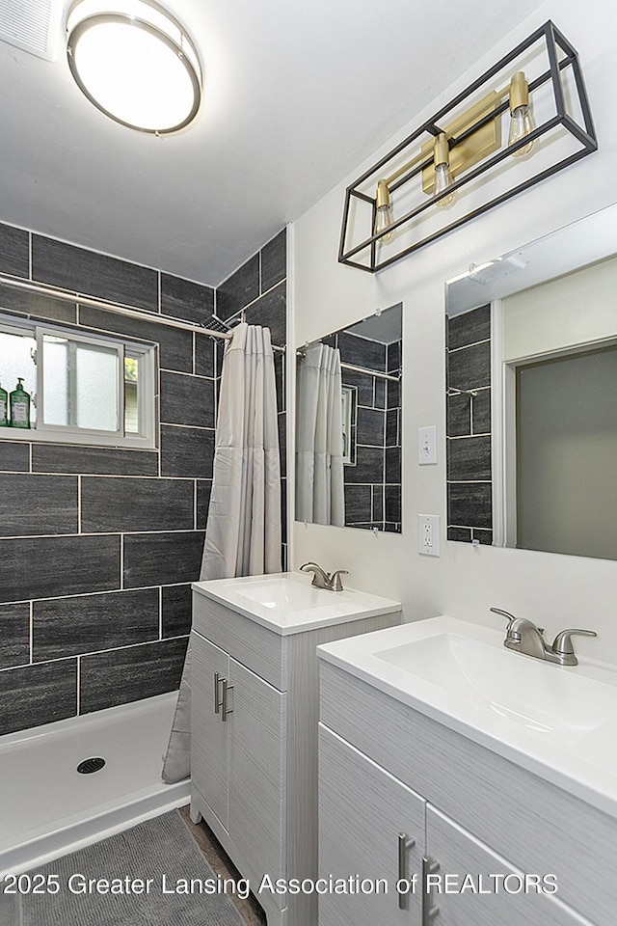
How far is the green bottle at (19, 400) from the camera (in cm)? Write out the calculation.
Edges: (19, 377), (19, 428)
True size ≈ 24.0 cm
Size in pixels = 428 - 377 = 51 px
Focal length ≈ 480 px
Distance = focal length * true size / size in pixels = 480 * 24.0 / 51 = 225.9 cm
